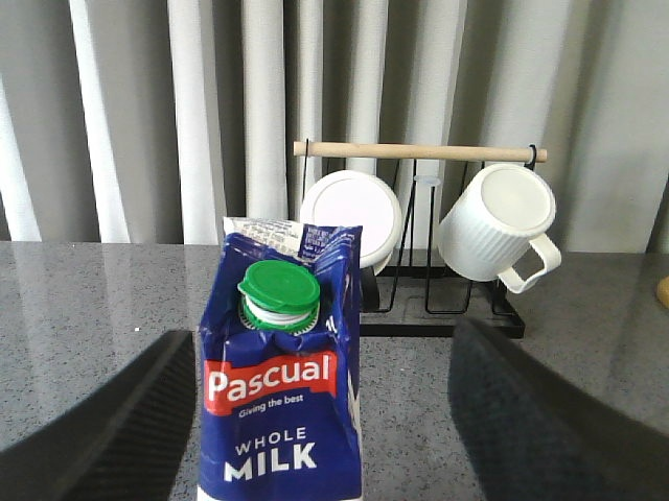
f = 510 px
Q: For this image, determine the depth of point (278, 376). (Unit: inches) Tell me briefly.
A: The camera is separated from point (278, 376) by 7.5in.
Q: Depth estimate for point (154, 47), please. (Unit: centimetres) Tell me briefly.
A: The distance between the lens and point (154, 47) is 61.3cm.
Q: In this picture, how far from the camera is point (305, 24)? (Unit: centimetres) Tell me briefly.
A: Seen from the camera, point (305, 24) lies at a depth of 57.0cm.
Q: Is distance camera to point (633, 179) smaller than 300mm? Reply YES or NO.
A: NO
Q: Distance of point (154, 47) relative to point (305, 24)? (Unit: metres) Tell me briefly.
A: The segment joining point (305, 24) and point (154, 47) has a length of 0.188m.
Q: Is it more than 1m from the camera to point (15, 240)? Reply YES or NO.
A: NO
